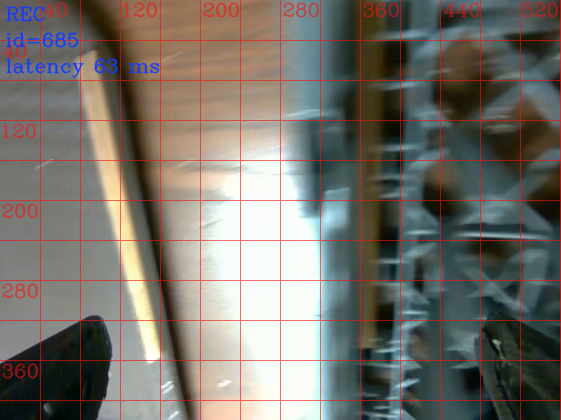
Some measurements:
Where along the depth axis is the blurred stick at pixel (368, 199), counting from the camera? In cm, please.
about 20.0 centimetres
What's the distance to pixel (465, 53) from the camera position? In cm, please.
about 17.1 centimetres
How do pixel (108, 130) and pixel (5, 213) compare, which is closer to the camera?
pixel (108, 130)
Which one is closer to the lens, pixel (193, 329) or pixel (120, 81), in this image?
pixel (120, 81)
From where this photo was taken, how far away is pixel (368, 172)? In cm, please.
about 19.2 centimetres
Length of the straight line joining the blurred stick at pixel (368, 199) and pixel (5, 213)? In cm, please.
about 27.1 centimetres
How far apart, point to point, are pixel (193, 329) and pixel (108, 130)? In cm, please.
about 16.3 centimetres
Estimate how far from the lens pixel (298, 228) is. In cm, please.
about 24.0 centimetres
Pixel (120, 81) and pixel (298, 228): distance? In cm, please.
about 13.7 centimetres
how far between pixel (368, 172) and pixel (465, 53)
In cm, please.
about 7.0 centimetres
